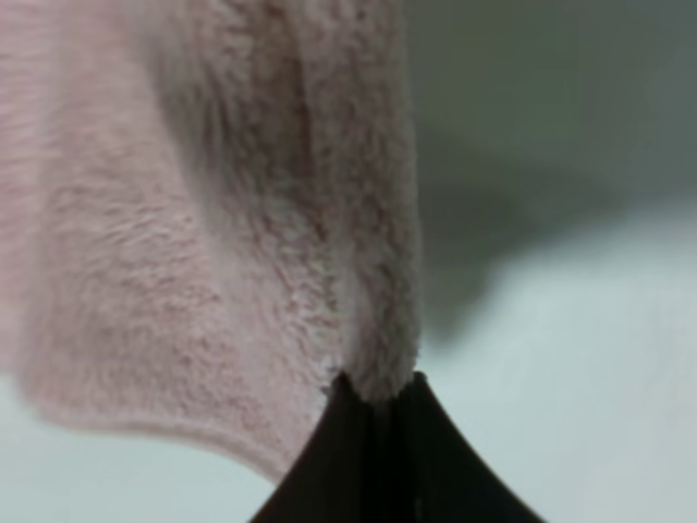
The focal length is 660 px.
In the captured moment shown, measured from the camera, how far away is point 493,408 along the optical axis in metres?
0.155

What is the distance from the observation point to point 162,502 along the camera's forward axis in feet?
0.658

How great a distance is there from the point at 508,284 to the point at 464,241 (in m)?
0.013

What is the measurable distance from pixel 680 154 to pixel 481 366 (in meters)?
0.061

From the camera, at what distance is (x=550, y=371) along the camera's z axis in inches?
5.79

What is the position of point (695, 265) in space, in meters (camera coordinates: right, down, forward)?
(0.066, 0.002, 0.127)

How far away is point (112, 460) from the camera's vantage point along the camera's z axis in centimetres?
20.1

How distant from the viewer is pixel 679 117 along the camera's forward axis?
0.382 feet

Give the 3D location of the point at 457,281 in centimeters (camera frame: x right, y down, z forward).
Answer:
(2.4, 0.6, 14.4)

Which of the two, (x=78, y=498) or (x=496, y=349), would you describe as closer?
(x=496, y=349)

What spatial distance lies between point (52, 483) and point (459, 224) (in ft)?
0.539

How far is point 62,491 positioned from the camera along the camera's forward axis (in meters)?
0.218

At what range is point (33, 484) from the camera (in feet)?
0.728

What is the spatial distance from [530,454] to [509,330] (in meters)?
0.034

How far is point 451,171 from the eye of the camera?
0.134m

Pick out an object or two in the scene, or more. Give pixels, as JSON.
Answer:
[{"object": "towel", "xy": [218, 251]}]
